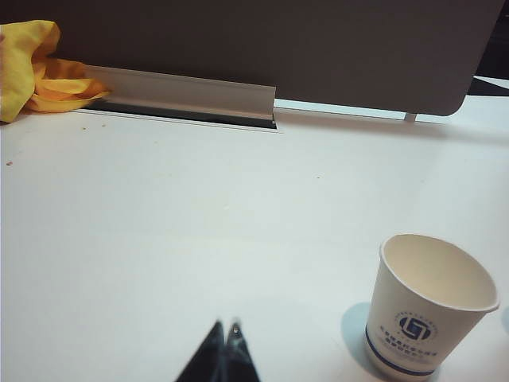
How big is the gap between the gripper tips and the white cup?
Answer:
around 161 mm
